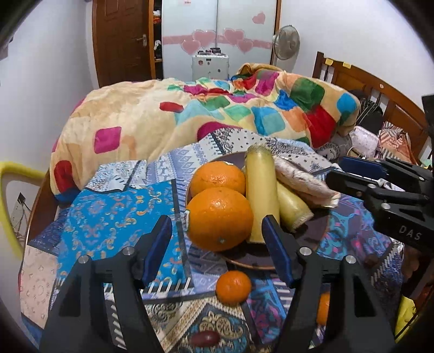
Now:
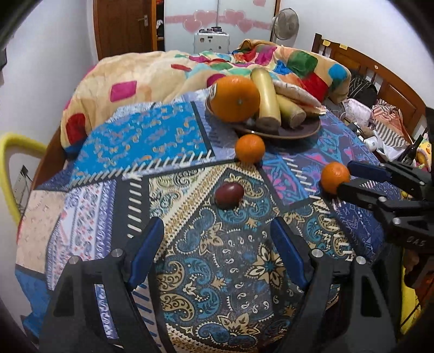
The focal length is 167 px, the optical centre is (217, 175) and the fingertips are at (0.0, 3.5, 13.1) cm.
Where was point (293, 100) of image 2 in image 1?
[299, 193]
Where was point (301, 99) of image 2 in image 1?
[310, 193]
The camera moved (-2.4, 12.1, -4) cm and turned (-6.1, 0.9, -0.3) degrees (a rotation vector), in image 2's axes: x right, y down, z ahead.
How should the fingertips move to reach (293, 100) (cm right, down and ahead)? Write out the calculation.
Same point in image 1: (299, 193)
Lens distortion: too large to triangulate
Estimated depth ≈ 22.8 cm
Right of the camera ≈ 12.2 cm
Down from the camera ≈ -12.0 cm
Offset = (right, down, depth) − fingertips = (12.2, -12.0, 22.8) − (0.0, 3.5, 13.1) = (12.2, -15.5, 9.7) cm
Is that point where the fingertips would close? no
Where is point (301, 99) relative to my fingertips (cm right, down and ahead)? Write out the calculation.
Same point in image 1: (310, 193)
Lens distortion: too large to triangulate
Estimated depth ≈ 22.0 cm
Right of the camera ≈ 13.3 cm
Down from the camera ≈ -11.9 cm
Offset = (right, down, depth) − fingertips = (13.3, -11.9, 22.0) − (0.0, 3.5, 13.1) = (13.3, -15.4, 8.9) cm
Is that point where the fingertips would close? no
